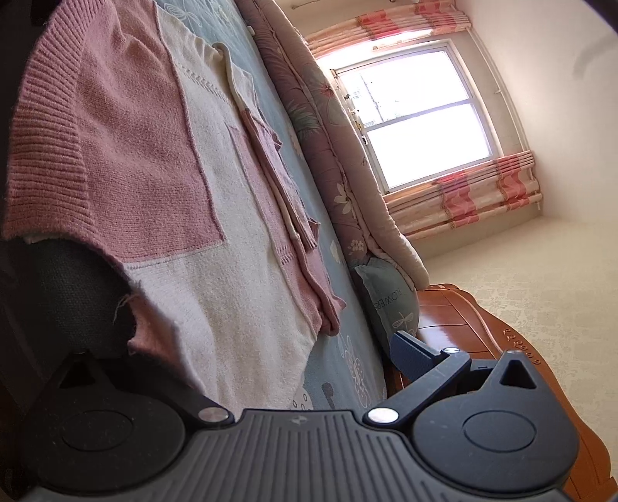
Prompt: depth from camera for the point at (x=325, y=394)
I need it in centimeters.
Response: 32.4 cm.

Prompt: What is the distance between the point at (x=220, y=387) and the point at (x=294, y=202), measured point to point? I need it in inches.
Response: 13.8 in.

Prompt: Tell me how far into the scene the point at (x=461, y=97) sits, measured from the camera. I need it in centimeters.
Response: 219.6 cm.

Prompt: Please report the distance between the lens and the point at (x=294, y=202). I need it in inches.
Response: 18.0 in.

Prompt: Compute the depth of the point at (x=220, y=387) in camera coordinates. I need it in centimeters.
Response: 15.3 cm.

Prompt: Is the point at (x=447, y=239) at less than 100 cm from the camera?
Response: No.

